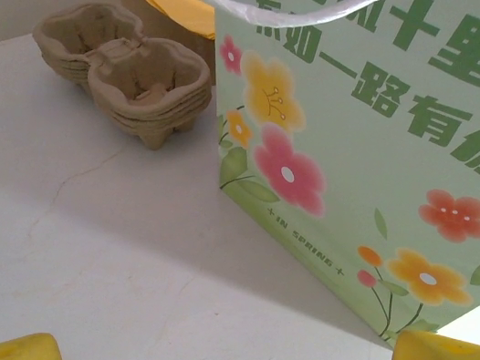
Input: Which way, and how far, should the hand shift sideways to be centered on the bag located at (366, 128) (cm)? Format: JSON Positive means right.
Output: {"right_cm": 6.7}
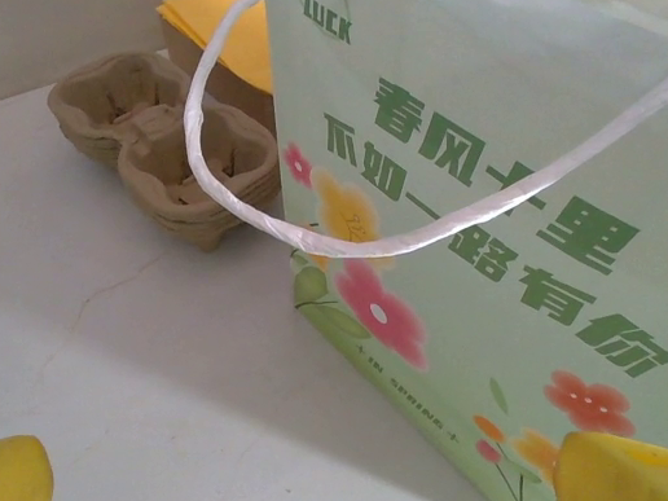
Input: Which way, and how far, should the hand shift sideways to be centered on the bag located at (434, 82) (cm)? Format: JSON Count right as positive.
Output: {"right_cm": 3.8}
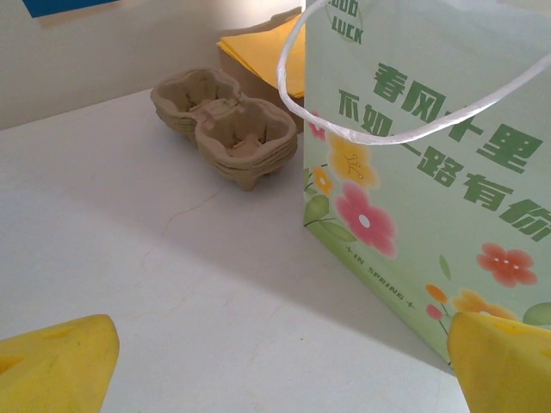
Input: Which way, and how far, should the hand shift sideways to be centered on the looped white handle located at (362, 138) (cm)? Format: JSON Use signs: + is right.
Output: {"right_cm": 2.9}
